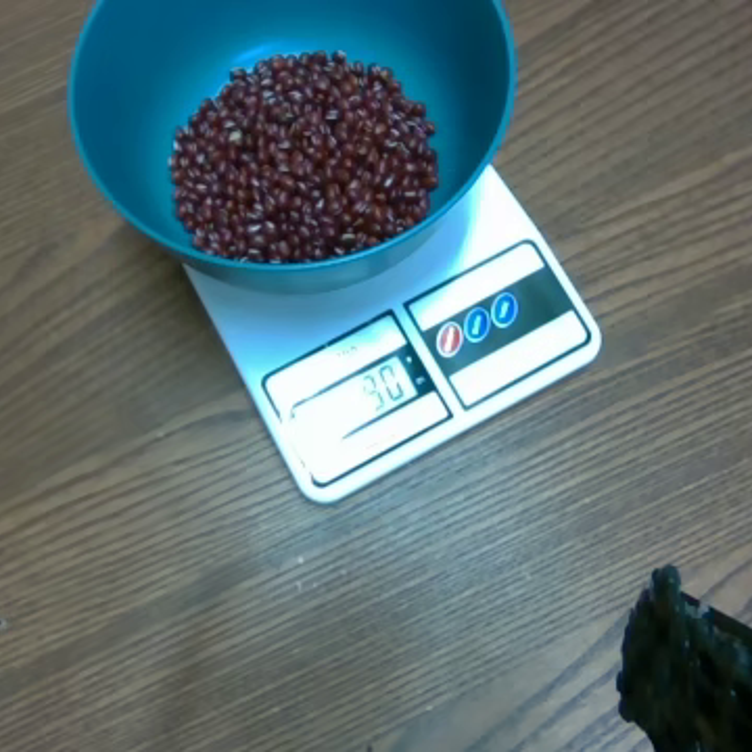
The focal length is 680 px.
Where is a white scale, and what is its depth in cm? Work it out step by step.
Position in the image: (381, 364)
Edge pixels: (250, 392), (541, 236)
Size in pixels = √((541 − 250)² + (392 − 236)²) = 330 px
Actual size ≈ 15.1 cm
Depth = focal length × actual size / size in pixels = 680 × 15.1 / 330 = 31.1 cm
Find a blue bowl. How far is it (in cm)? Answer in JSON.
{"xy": [161, 49], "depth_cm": 29.7}
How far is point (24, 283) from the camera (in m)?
0.350
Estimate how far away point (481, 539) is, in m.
0.297
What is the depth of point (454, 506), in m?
0.301
